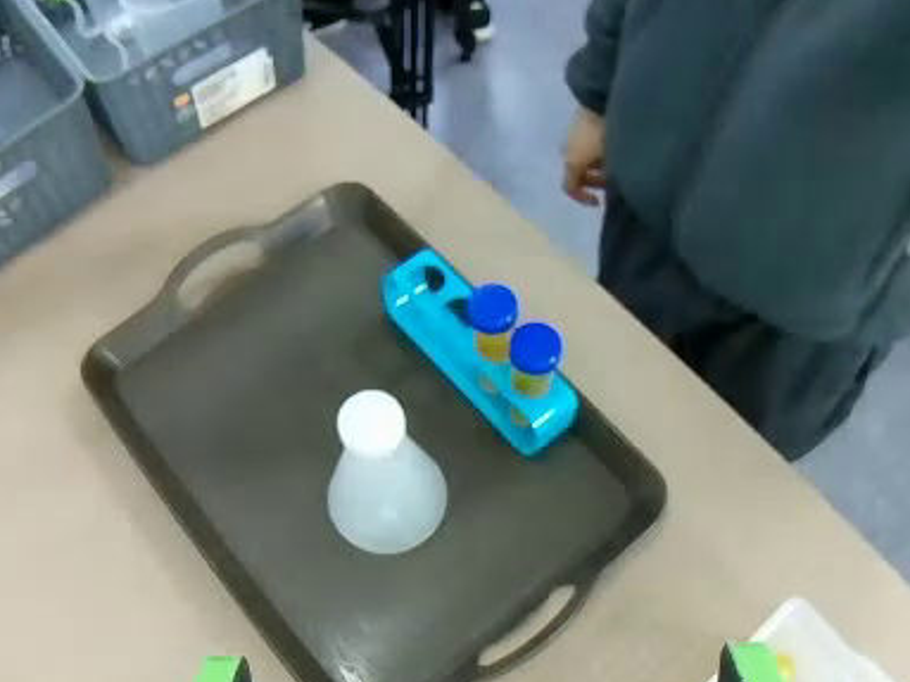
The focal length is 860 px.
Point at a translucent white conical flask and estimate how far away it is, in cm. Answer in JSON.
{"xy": [386, 497], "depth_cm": 54.7}
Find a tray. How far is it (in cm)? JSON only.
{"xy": [222, 386], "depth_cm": 65.9}
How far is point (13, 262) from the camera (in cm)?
71.4
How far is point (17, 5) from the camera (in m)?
0.70
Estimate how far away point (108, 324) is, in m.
0.69
